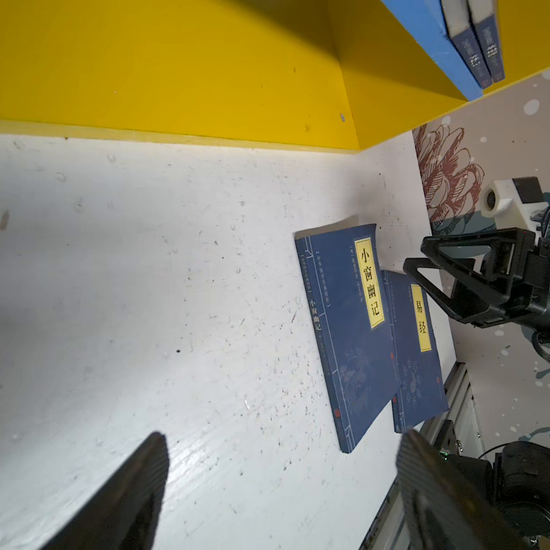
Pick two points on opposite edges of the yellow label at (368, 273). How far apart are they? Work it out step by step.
Physical size: about 9.1 cm
Opposite edges: (361, 239), (379, 323)
Size in the image = sqrt((379 - 361)^2 + (323 - 239)^2) = 86 px
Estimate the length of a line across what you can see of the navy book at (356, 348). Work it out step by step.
Physical size: about 18.4 cm
Opposite edges: (334, 231), (371, 423)
Size in the image = sqrt((371 - 334)^2 + (423 - 231)^2) = 196 px
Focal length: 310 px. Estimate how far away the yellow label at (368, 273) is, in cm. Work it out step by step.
Depth = focal length * physical size / size in the image = 310 * 9.1 / 86 = 32.8 cm
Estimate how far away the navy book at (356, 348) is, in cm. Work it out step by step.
Depth = focal length * physical size / size in the image = 310 * 18.4 / 196 = 29.1 cm
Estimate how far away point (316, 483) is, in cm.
24.9
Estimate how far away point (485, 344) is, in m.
0.66
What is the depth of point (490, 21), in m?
0.16
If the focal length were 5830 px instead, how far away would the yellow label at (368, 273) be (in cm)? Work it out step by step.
Depth = focal length * physical size / size in the image = 5830 * 9.1 / 86 = 616.9 cm
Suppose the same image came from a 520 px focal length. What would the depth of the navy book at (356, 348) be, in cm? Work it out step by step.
Depth = focal length * physical size / size in the image = 520 * 18.4 / 196 = 48.8 cm
